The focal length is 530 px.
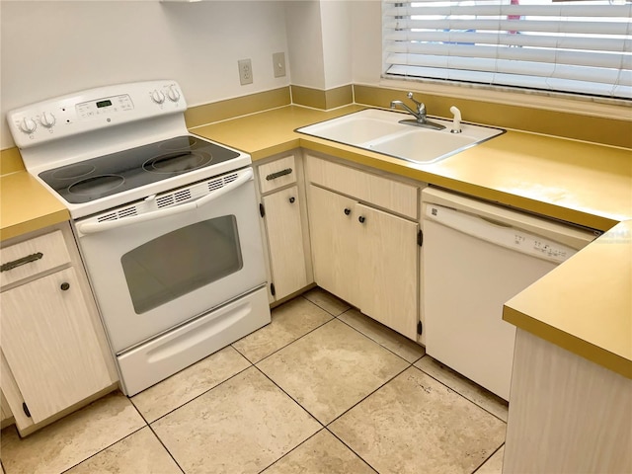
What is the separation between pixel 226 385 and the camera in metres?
2.10

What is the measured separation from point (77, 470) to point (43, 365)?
37cm

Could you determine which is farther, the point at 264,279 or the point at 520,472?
the point at 264,279

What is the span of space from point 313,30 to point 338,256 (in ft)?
3.59

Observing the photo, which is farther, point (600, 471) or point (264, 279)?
point (264, 279)

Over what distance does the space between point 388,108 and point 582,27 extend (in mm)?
937

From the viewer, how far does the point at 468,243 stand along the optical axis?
1.69 metres

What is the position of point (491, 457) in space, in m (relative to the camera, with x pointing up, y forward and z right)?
(-0.72, 1.71, 0.57)

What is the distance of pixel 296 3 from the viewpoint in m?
2.54

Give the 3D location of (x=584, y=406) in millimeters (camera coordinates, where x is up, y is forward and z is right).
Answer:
(-313, 970, 495)

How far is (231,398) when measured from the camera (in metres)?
2.03

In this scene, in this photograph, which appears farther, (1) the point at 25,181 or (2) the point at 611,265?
(1) the point at 25,181

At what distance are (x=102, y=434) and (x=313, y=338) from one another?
0.92 metres

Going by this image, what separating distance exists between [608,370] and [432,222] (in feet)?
3.09

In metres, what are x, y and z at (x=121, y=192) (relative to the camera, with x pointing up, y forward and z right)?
(0.16, 1.82, -0.67)

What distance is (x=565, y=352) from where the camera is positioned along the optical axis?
0.96 m

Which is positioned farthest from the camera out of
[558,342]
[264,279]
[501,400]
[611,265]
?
[264,279]

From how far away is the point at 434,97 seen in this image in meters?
2.31

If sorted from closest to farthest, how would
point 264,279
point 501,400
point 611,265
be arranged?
point 611,265 < point 501,400 < point 264,279

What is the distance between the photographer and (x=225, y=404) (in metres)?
2.01

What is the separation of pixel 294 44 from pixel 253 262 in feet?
3.83

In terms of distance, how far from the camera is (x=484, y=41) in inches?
82.6

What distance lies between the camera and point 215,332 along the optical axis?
7.39 ft
